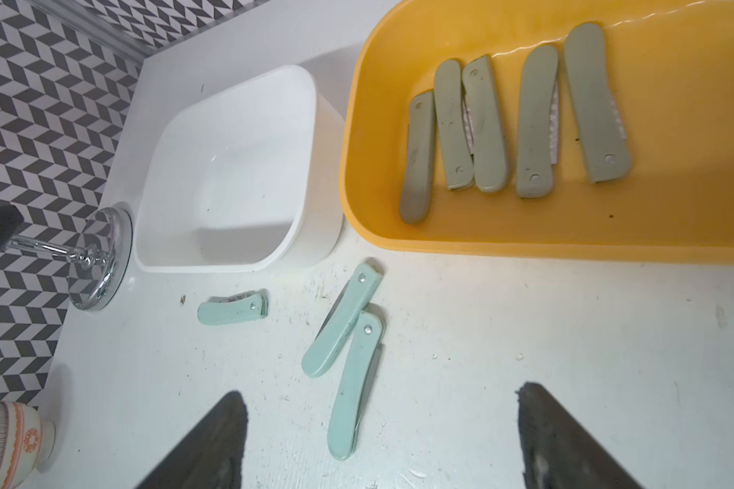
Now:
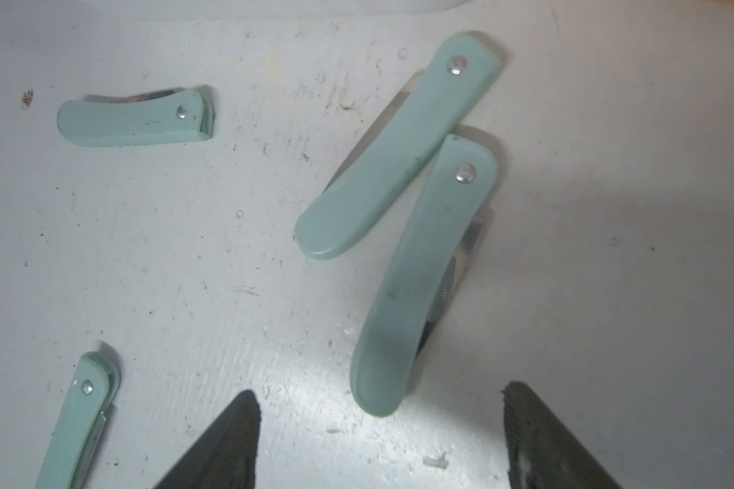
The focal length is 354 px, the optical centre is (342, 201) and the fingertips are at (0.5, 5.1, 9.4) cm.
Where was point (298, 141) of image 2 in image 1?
[304, 315]
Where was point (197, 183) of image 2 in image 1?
[260, 340]
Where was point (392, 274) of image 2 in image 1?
[341, 382]
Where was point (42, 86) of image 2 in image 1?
[190, 293]
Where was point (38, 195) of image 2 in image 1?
[186, 354]
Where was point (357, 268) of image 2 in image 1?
[332, 381]
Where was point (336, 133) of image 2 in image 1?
[320, 310]
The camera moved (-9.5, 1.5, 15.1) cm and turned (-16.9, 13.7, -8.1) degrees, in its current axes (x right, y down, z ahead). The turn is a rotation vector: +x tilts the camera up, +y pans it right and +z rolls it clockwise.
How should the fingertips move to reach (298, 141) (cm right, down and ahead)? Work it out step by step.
Match in image 1: (304, 315)
Lens distortion: small
Corrected for the turn = (304, 315) rotated by (16.9, -13.7, 8.1) degrees = (209, 198)
Shift in x = 209 - 298 = -89 px
Pixels from centre = 209 - 342 = -133 px
Depth = (focal length * move right - pixels from centre * move ahead) / shift = (354 * (-9.5) - (-133) * 15.1) / (-89) = (-3363 - (-2008.3)) / (-89) = -1354.7 / (-89) = 15.2 cm
Right of the camera ~ -1.9 cm
Down from the camera ~ -2.4 cm
From the fingertips = (right, down, depth) - fingertips = (-1.9, -2.4, 15.2) - (0.5, 5.1, 9.4) = (-2.4, -7.5, 5.8) cm
Between the fingers? no
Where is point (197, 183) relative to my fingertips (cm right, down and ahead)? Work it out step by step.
Match in image 1: (260, 340)
Lens distortion: small
Corrected for the turn = (260, 340) rotated by (16.9, -13.7, 8.1) degrees = (160, 217)
Shift in x = 160 - 197 = -37 px
Pixels from centre = 160 - 342 = -182 px
Depth = (focal length * move right - pixels from centre * move ahead) / shift = (354 * (-9.5) - (-182) * 15.1) / (-37) = (-3363 - (-2748.2)) / (-37) = -614.8 / (-37) = 16.6 cm
Right of the camera = (x - centre x) * depth / focal length = (197 - 342) * 16.6 / 354 = -6.8 cm
Down from the camera = (y - centre y) * depth / focal length = (183 - 201) * 16.6 / 354 = -0.8 cm
From the fingertips = (right, down, depth) - fingertips = (-6.8, -0.8, 16.6) - (0.5, 5.1, 9.4) = (-7.3, -5.9, 7.2) cm
Between the fingers? no
